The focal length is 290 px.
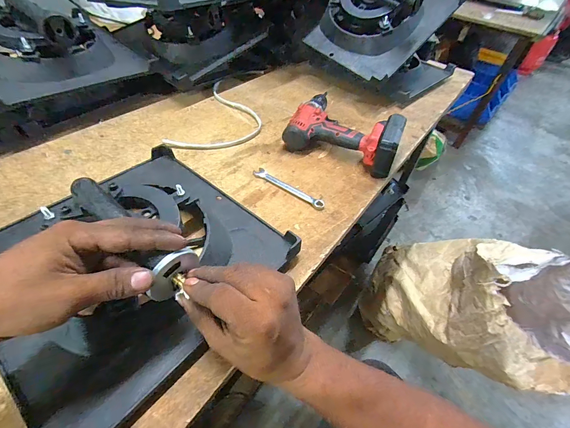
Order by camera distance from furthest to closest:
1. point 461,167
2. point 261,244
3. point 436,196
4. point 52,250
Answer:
point 461,167, point 436,196, point 261,244, point 52,250

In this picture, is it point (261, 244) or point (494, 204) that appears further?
point (494, 204)

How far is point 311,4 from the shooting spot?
2.507ft

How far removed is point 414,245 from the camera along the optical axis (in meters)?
1.102

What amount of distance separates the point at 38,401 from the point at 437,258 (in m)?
1.026

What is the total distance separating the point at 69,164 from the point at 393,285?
0.948m

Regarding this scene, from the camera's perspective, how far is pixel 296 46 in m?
0.777

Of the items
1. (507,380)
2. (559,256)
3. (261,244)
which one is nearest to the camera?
(261,244)

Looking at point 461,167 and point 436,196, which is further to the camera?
point 461,167

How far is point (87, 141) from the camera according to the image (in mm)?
532

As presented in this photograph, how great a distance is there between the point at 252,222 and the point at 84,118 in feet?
1.427

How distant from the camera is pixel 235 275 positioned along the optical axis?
23.9cm

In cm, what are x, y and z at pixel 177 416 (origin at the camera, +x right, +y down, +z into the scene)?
(-9.6, 18.1, 26.1)

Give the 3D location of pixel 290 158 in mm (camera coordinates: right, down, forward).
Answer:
(10, -101, 536)

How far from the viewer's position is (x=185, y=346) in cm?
28.5

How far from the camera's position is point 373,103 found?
2.313 ft

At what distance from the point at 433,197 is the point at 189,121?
1.614 meters

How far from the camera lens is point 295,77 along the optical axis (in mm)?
778

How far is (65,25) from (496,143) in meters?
2.795

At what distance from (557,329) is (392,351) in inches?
21.19

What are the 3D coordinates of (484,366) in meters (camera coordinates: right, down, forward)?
(0.477, 0.364, 0.698)

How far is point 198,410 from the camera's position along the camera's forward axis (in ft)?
0.873

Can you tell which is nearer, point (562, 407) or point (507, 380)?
point (507, 380)
